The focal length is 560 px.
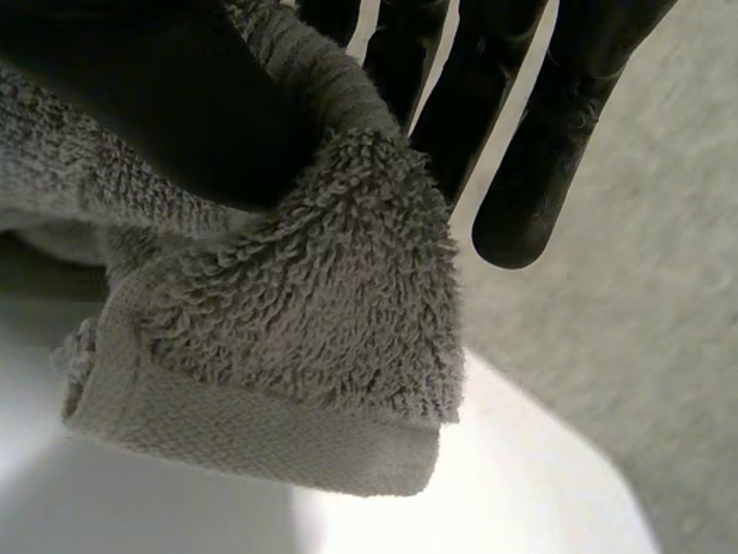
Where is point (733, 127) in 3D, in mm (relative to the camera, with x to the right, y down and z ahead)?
(366, -151, 569)

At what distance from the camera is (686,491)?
0.67 metres

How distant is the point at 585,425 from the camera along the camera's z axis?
67.0 centimetres

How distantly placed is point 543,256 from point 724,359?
0.22 m

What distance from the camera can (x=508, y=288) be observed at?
649 mm

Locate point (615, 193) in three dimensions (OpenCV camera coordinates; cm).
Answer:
(26.3, -9.0, 60.4)

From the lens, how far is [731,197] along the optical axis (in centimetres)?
58.4

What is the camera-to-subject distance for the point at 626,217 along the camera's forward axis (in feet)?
2.00

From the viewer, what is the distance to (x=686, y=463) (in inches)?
25.94

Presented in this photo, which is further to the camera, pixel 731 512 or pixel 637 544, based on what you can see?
pixel 731 512

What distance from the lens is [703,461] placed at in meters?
0.66

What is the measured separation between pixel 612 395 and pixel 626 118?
31.0 centimetres

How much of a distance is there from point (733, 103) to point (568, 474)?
40.2 centimetres

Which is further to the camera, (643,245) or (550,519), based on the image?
(643,245)

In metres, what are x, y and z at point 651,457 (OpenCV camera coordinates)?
(0.326, 0.208, 0.665)

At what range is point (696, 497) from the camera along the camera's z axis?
66.6cm

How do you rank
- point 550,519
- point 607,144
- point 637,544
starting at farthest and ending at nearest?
point 607,144 → point 637,544 → point 550,519

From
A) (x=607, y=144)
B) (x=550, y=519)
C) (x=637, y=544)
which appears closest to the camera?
(x=550, y=519)

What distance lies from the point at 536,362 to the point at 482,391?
0.10 meters

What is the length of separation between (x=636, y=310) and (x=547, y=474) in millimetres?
228

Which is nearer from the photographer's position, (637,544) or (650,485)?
(637,544)

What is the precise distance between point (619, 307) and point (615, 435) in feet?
0.51

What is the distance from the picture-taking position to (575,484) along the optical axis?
53.2 centimetres
